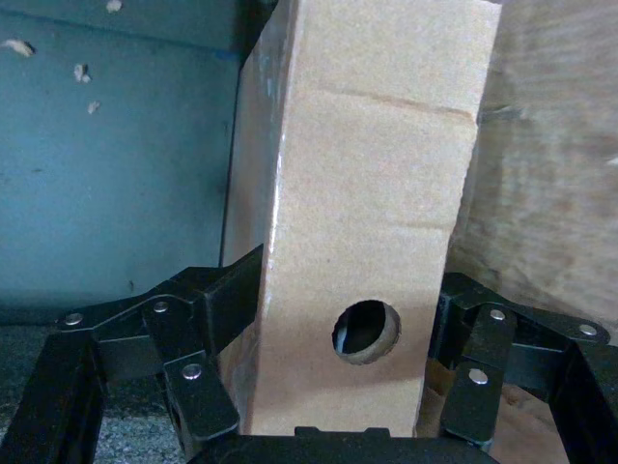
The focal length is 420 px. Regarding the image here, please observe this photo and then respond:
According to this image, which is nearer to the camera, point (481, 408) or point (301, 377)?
point (481, 408)

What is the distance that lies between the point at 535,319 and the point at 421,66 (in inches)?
2.87

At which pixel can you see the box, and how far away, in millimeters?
(367, 213), 118 millimeters

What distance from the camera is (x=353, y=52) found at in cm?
10.9

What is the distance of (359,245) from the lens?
0.120m

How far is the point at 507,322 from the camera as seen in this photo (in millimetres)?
111

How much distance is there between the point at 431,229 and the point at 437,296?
0.068ft

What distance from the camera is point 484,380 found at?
0.088 meters

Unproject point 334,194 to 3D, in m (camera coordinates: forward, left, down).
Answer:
(0.115, -0.007, -0.010)

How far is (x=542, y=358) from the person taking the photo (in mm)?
106

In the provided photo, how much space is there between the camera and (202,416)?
0.076 meters

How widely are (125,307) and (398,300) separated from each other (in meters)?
0.076

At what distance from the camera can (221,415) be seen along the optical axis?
3.01 inches

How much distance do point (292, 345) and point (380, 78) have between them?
78 millimetres

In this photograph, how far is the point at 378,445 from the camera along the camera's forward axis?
0.232 feet

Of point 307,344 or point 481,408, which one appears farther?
point 307,344

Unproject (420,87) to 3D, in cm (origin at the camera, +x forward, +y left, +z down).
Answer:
(11.4, -3.0, -3.9)

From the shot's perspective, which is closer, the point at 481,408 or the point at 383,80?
the point at 481,408
